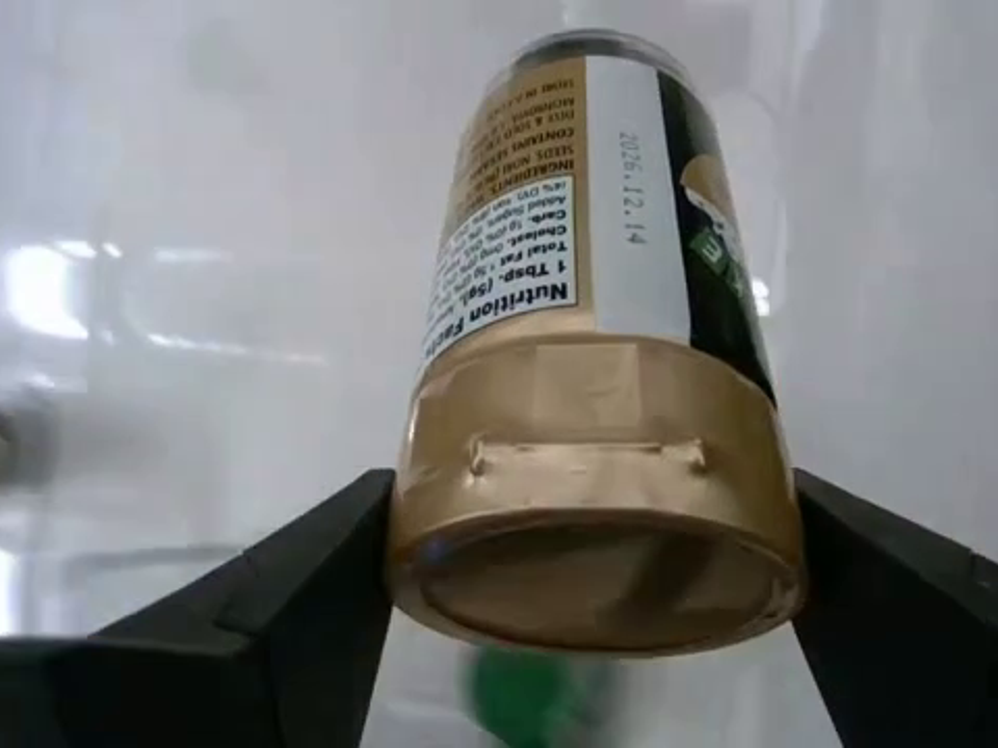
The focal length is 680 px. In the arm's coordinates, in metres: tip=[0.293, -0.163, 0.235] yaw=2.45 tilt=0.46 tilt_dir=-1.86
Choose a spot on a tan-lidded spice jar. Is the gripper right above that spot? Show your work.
Tan-lidded spice jar: at (587, 312)
Going straight down, the gripper lands at: (588, 498)
Gap right in the image ≈ 0.003 m
Gap up in the image ≈ 0.026 m
Image right, in the arm's axes = (cos(yaw), sin(yaw)) = (cos(2.45), sin(2.45)) = (-0.770, 0.638)
Image up, in the arm's axes = (-sin(yaw), cos(yaw)) = (-0.638, -0.770)
Move = gap right × image right + gap up × image up = 0.003 × (-0.770, 0.638) + 0.026 × (-0.638, -0.770) = (-0.019, -0.018) m
Goal = tip + move = (0.293, -0.163) + (-0.019, -0.018) = (0.274, -0.181) m
Length of the move = √((-0.019)² + (-0.018)²) = 0.026 m
Lined up (within 0.02 m)? 0.026 ≥ 0.02, so no
